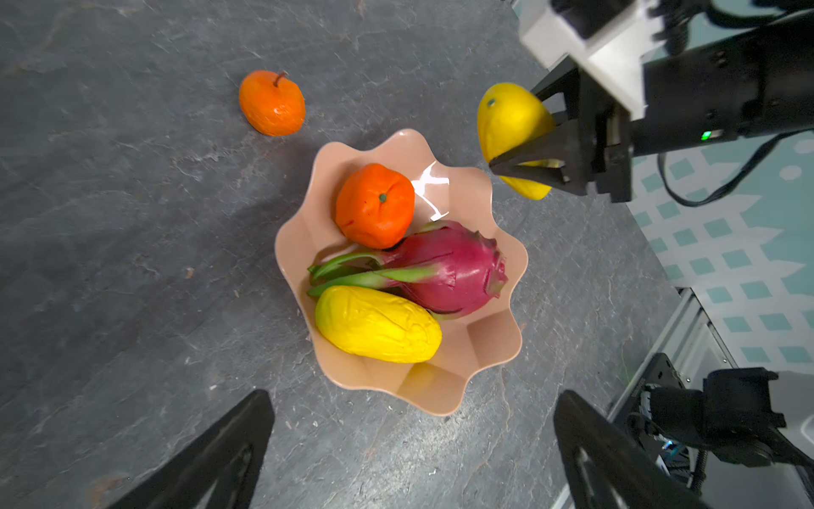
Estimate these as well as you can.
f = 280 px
Projected onto the approach axis, the distance from the fingertips to the dragon fruit @ (450, 268) comes to 14.9 cm.
Only counting the approach direction, the fruit bowl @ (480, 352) is forward of the fingertip plane by 14.5 cm.
The axial distance from the jaws to the tangerine is 16.6 cm.
To be level with the yellow fruit @ (378, 323), the gripper must still advance 10.9 cm.
To aim the arm at the tangerine, jog it 2.8 cm left and 1.0 cm up.
